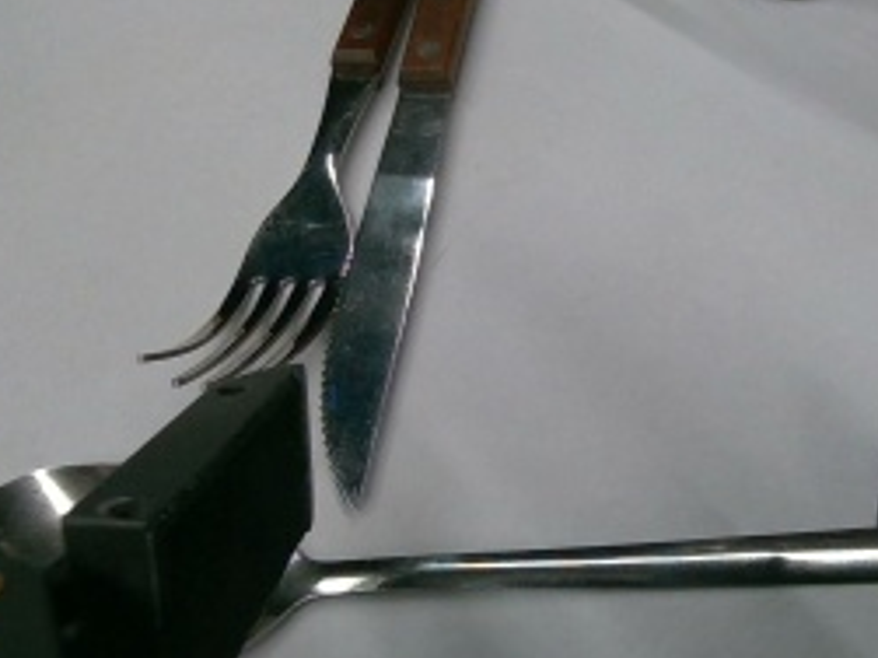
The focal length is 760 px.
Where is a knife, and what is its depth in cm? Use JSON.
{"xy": [369, 316], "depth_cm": 14.9}
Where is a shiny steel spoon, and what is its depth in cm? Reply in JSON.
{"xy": [8, 523], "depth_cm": 9.7}
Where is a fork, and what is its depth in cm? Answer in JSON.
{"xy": [267, 323], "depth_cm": 15.1}
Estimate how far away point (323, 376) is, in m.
0.143
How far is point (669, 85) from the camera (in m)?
0.190
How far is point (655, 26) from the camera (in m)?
0.204
